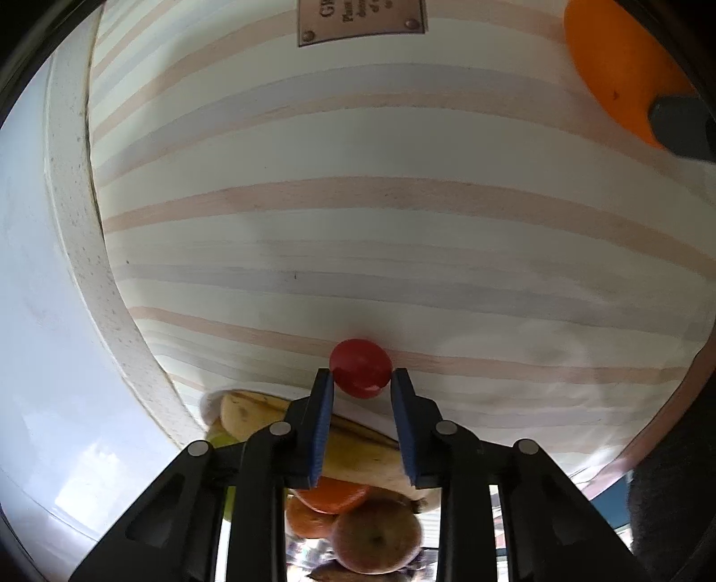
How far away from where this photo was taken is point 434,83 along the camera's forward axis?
0.211 feet

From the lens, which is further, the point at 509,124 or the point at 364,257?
the point at 364,257

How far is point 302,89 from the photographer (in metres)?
0.073

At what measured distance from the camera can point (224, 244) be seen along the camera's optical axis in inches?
4.52

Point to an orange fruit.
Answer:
[331,499]

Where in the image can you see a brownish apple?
(378, 540)

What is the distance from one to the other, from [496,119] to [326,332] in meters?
0.114

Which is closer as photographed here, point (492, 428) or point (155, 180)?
point (155, 180)

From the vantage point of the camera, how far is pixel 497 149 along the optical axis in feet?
0.234

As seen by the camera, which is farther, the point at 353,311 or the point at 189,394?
the point at 189,394

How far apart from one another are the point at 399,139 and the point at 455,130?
0.061ft

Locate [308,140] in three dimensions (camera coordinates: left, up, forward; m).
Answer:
(0.018, 0.058, 0.084)

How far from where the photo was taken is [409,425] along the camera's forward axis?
84 millimetres

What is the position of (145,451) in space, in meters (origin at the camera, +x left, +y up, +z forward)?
(0.282, -0.194, 0.240)

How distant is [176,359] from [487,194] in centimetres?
23.3

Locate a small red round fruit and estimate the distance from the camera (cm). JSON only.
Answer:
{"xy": [360, 367], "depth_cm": 12.0}

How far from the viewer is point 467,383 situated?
127 mm

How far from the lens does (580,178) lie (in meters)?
0.066

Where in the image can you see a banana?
(354, 452)

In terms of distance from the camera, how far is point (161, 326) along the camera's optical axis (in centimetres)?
16.6

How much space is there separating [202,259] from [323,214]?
72 millimetres
